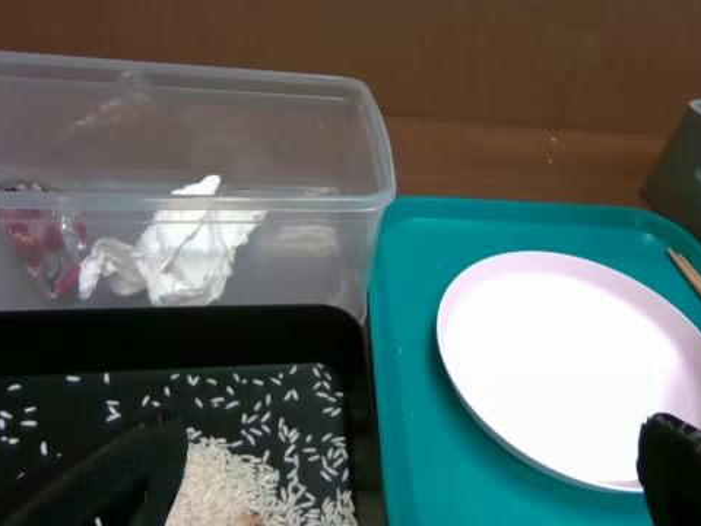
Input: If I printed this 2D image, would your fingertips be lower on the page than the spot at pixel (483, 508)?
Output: No.
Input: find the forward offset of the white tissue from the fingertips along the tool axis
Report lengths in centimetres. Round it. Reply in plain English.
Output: Something like 16 cm.
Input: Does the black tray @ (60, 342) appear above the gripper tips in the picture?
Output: Yes.
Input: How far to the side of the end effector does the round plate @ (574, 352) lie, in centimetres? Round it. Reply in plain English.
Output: Should be 11 cm right.
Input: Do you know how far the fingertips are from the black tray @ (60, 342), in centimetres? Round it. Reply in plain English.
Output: Close to 24 cm.
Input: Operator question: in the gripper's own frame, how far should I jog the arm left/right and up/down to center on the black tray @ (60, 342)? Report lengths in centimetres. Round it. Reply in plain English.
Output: It's 18 cm left and 7 cm down.
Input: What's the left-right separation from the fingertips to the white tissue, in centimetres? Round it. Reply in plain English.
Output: It comes to 13 cm left.
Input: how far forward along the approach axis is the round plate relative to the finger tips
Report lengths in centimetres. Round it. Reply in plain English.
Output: 19 cm in the pointing direction.
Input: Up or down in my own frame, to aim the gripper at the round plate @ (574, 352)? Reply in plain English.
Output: You'd move down.
